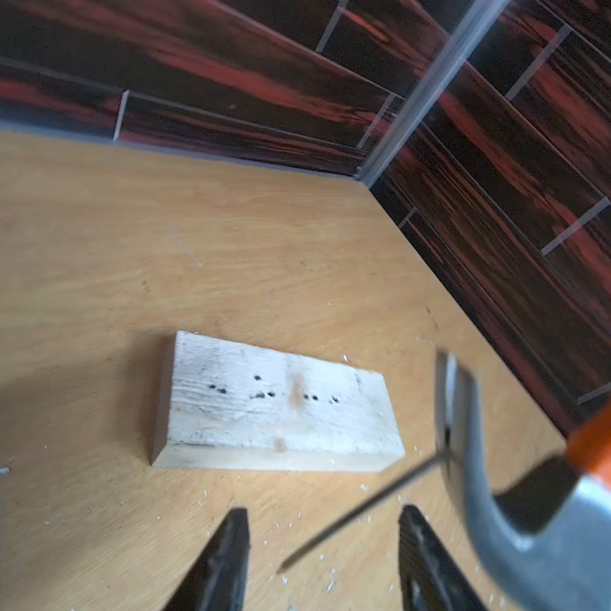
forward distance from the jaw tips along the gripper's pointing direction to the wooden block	13.7 centimeters
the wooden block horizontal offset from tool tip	4.1 centimeters to the left
